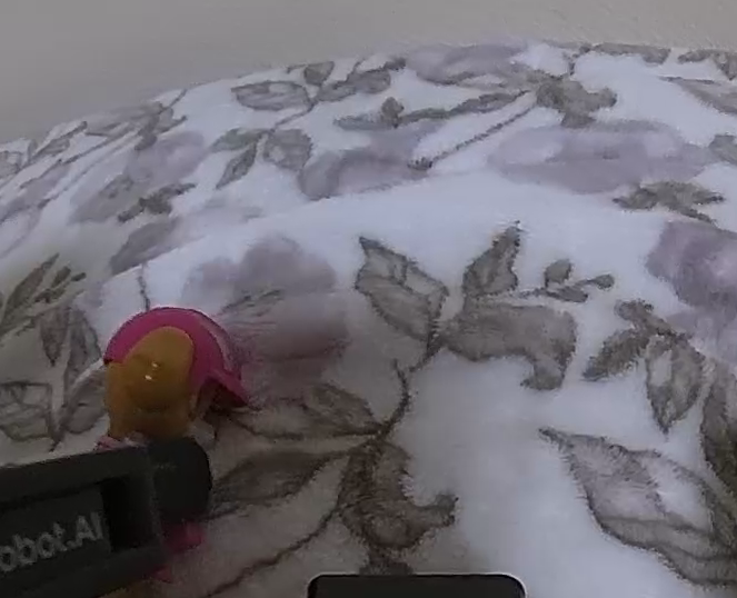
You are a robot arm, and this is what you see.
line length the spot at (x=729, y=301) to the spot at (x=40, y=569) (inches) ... 7
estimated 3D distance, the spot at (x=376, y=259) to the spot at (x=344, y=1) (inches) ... 7
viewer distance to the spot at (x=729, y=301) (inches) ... 7
